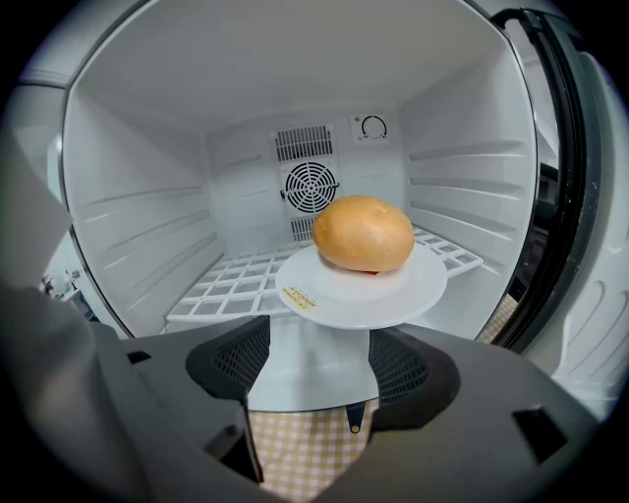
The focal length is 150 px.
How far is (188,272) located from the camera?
0.156m

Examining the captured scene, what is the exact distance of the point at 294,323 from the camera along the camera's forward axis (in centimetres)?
29.3

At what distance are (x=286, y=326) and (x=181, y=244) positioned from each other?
244 mm

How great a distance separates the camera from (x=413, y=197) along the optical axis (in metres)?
0.228

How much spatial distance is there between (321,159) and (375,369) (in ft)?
0.868

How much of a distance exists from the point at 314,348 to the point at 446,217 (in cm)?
29.8

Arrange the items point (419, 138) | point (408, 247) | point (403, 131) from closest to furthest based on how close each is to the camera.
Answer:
1. point (408, 247)
2. point (419, 138)
3. point (403, 131)

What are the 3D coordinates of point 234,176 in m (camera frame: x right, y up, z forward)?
(-0.136, 0.122, 0.218)

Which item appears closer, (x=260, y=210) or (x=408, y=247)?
(x=408, y=247)

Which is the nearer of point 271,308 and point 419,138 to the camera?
point 271,308

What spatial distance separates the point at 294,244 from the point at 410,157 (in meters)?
0.254

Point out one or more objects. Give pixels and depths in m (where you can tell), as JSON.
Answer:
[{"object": "bun", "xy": [364, 234], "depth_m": 0.108}, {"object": "wire shelf", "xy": [236, 286]}, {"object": "white plate", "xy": [422, 280]}, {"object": "fan grille", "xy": [310, 184], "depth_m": 0.225}]

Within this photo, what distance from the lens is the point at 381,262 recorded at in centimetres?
11.1

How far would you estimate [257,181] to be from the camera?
8.86 inches

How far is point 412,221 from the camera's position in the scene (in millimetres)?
245

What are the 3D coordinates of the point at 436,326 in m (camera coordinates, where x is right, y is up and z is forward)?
(0.216, -0.139, 0.203)

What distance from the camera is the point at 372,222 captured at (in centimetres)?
10.5

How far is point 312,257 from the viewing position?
158 mm
